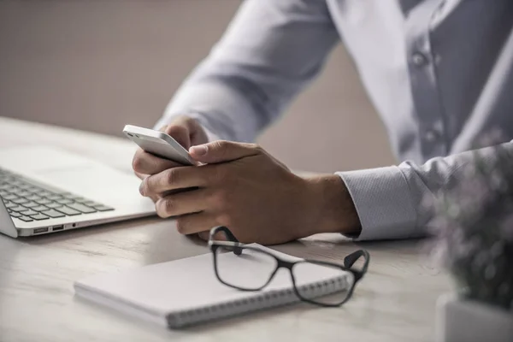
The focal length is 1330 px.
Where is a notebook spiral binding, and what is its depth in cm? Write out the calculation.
Location: (256, 303)
Endpoints: (168, 321), (346, 282)
Apparent size = sqrt((346 - 168)^2 + (321 - 282)^2) = 182 px
True size ≈ 14.1 cm
Depth = focal length * true size / apparent size = 1330 * 14.1 / 182 = 103.0 cm
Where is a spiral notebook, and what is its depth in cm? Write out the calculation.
Location: (203, 288)
Endpoints: (77, 293), (349, 280)
Apparent size = sqrt((349 - 77)^2 + (293 - 280)^2) = 272 px
True size ≈ 21.5 cm
Depth = focal length * true size / apparent size = 1330 * 21.5 / 272 = 105.1 cm
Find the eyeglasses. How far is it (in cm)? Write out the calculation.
Location: (275, 262)
Endpoints: (214, 257), (357, 281)
Apparent size = sqrt((357 - 214)^2 + (281 - 257)^2) = 145 px
True size ≈ 11.9 cm
Depth = focal length * true size / apparent size = 1330 * 11.9 / 145 = 109.2 cm
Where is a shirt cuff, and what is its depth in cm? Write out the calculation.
Location: (381, 203)
Endpoints: (361, 170), (404, 238)
Apparent size = sqrt((404 - 361)^2 + (238 - 170)^2) = 80 px
True size ≈ 7.5 cm
Depth = focal length * true size / apparent size = 1330 * 7.5 / 80 = 124.7 cm
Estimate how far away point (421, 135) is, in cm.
158.1
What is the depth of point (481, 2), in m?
1.485
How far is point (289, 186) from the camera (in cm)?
123.6
